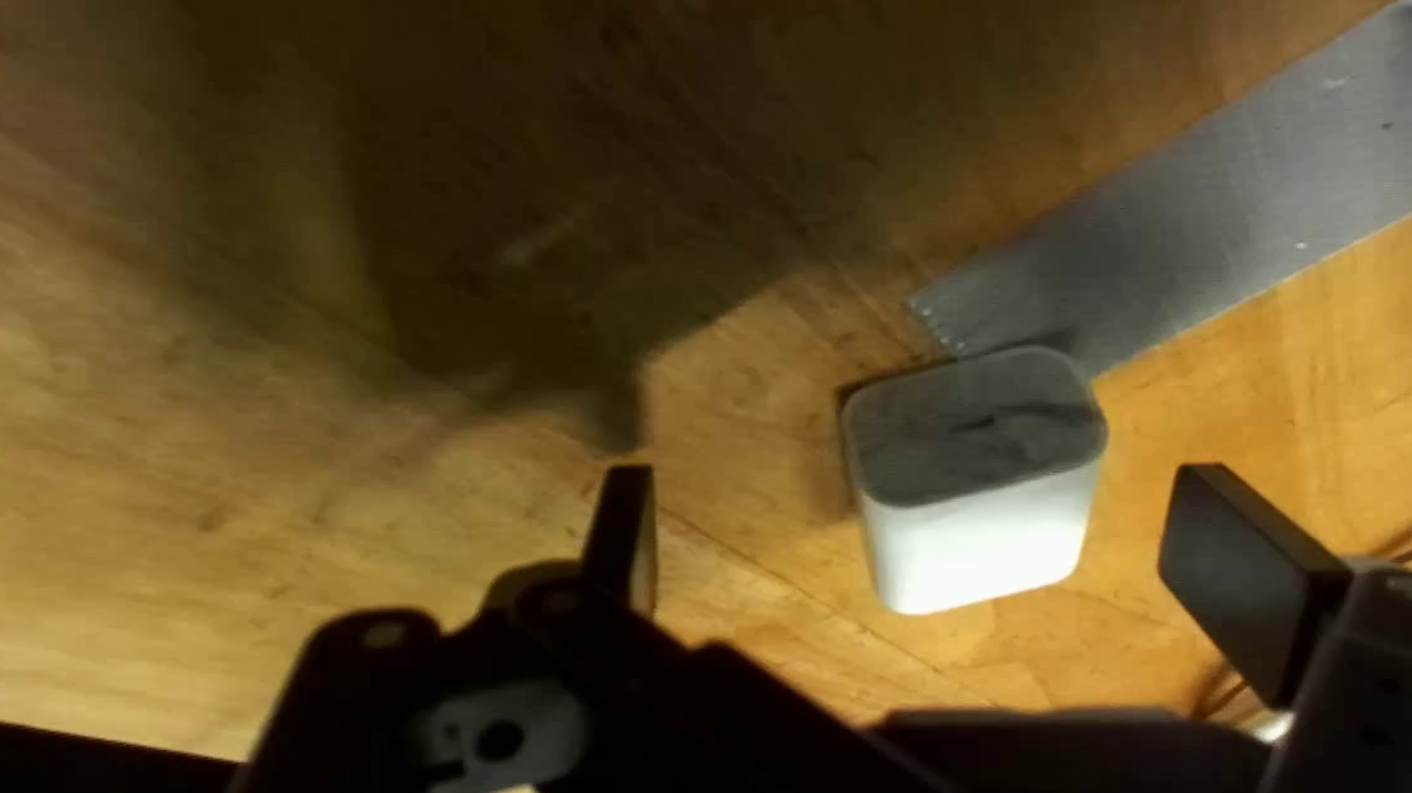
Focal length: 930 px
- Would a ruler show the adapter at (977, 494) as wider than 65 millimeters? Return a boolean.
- False
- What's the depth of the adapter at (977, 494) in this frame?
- 14.9 centimeters.
